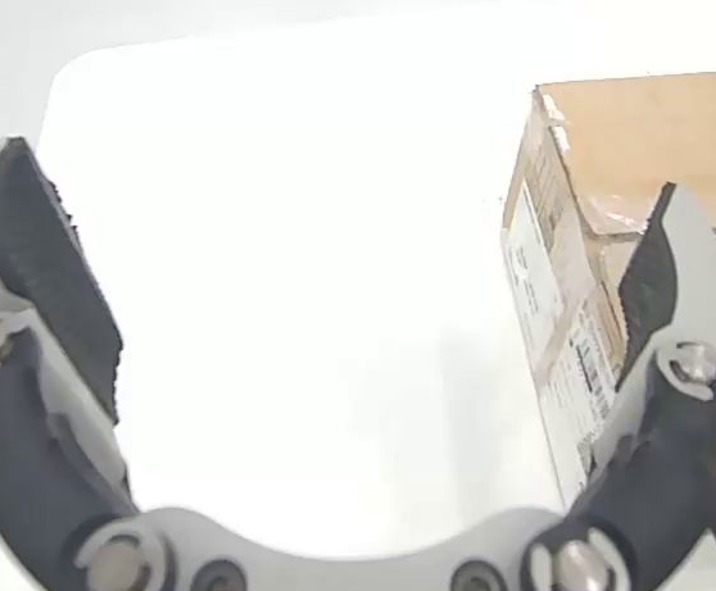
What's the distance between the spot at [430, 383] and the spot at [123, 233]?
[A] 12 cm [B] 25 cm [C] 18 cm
B
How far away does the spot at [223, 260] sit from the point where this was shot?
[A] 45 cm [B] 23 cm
A
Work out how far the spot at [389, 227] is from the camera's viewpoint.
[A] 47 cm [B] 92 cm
A
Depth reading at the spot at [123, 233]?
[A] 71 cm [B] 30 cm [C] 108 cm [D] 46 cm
D
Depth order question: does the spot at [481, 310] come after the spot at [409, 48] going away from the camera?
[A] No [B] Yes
A
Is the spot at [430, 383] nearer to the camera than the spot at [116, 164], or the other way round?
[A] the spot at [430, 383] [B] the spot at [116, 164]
A
